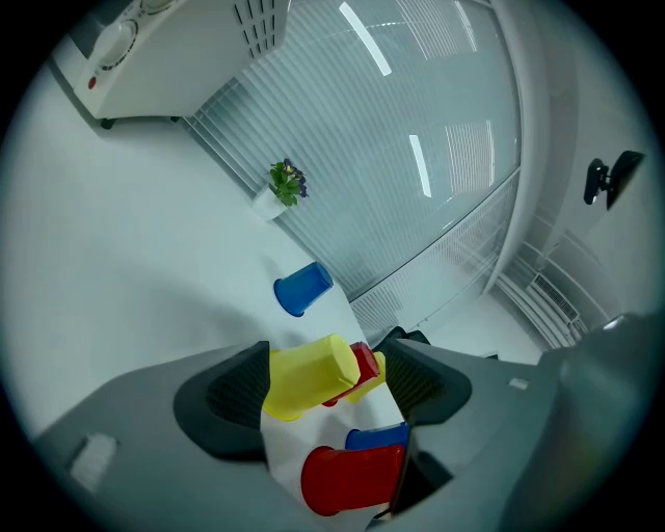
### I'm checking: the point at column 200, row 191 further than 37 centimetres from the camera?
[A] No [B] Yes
A

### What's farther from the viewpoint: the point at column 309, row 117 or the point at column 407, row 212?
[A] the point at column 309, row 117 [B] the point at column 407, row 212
B

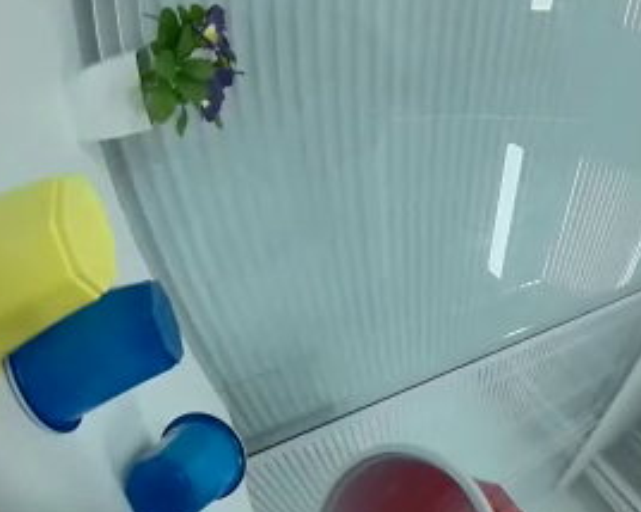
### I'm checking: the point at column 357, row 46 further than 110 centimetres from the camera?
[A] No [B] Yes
A

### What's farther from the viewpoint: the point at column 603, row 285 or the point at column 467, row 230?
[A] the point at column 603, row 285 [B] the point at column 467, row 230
A

